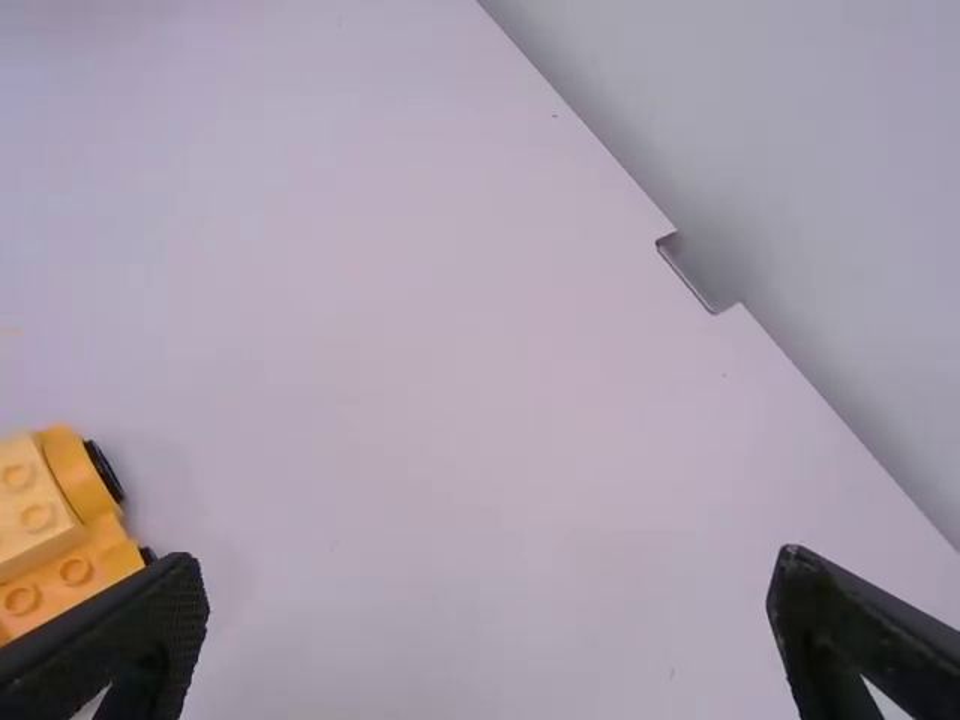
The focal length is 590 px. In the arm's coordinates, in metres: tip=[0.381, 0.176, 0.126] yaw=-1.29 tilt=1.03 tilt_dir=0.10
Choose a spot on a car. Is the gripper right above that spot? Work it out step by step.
Car: at (60, 525)
Spot straight below the gripper: (365, 665)
Offset right in the image ≈ -0.108 m
Offset up in the image ≈ 0.036 m
Image right, in the arm's axes = (cos(yaw), sin(yaw)) = (cos(-1.29), sin(-1.29)) = (0.277, -0.961)
Image up, in the arm's axes = (-sin(yaw), cos(yaw)) = (0.961, 0.277)
Move = offset right × image right + offset up × image up = -0.108 × (0.277, -0.961) + 0.036 × (0.961, 0.277) = (0.005, 0.114) m
Goal = tip + move = (0.381, 0.176) + (0.005, 0.114) = (0.386, 0.290) m
Length of the move = √(0.005² + 0.114²) = 0.114 m
Lined up (within 0.02 m)? 0.114 ≥ 0.02, so no
